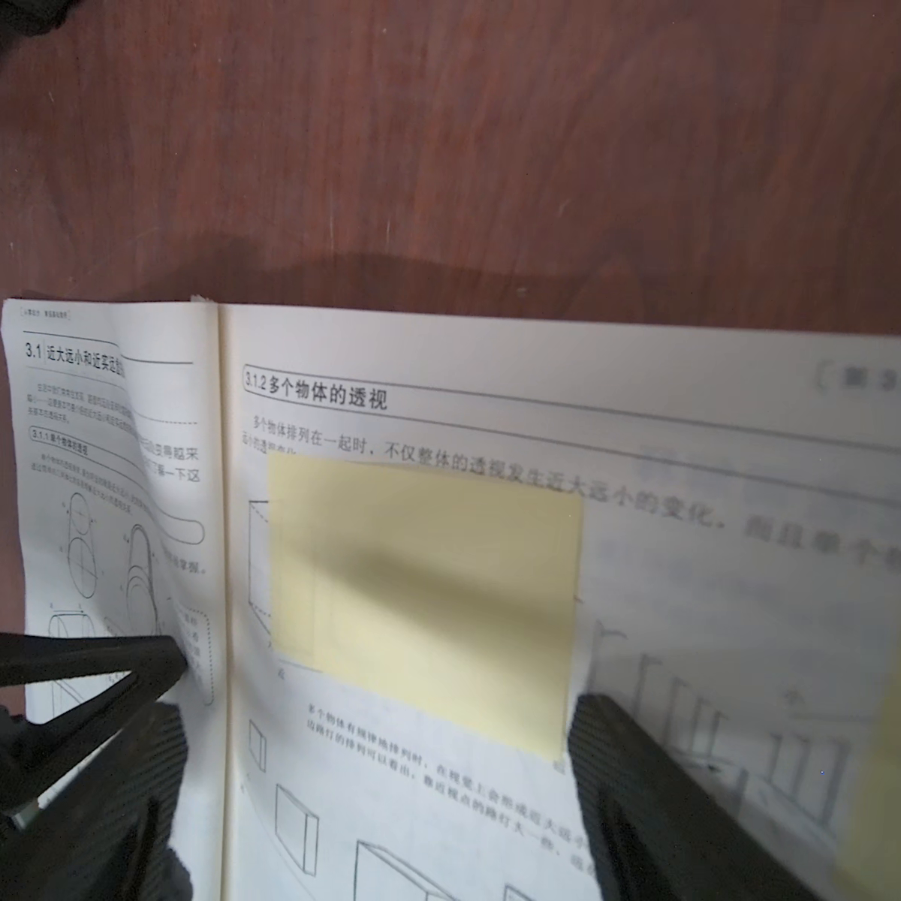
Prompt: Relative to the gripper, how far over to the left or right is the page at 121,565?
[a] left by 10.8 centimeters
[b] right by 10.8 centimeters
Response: a

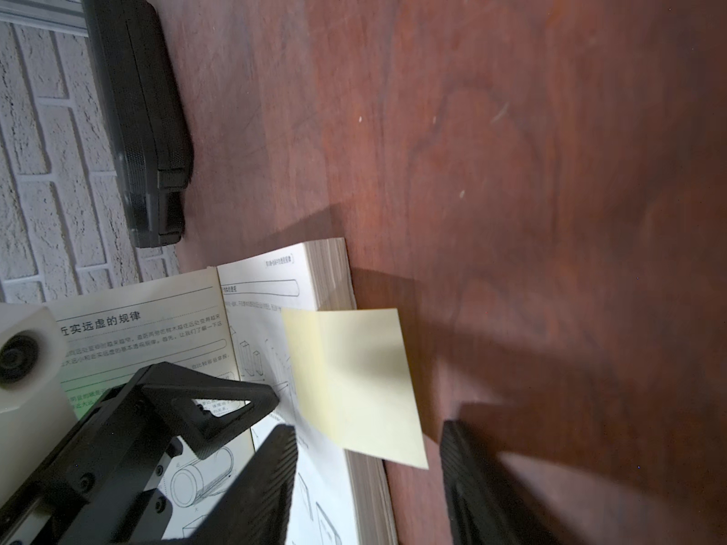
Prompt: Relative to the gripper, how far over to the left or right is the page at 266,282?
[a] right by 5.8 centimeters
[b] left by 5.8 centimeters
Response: b

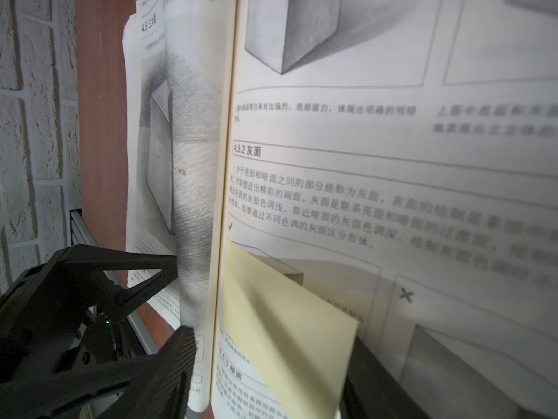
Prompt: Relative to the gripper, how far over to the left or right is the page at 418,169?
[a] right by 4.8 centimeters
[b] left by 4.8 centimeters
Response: a

